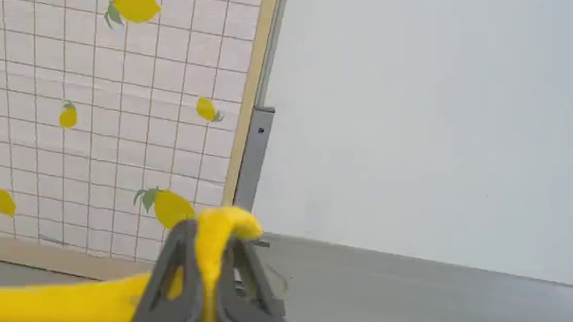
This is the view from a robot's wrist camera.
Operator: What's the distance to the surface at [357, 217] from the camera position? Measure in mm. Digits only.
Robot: 1156
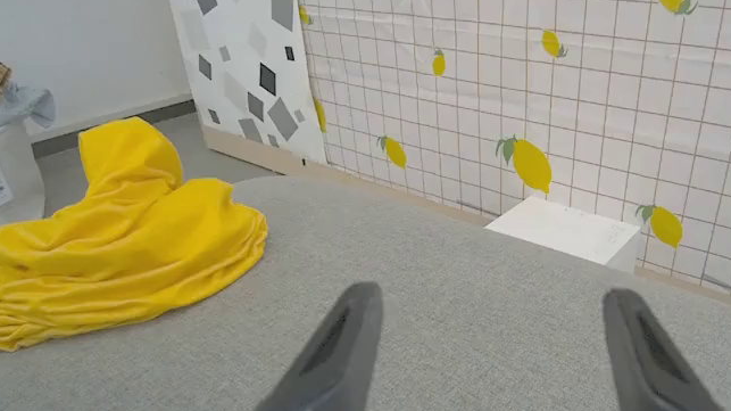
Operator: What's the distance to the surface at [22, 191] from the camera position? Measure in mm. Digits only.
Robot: 1448
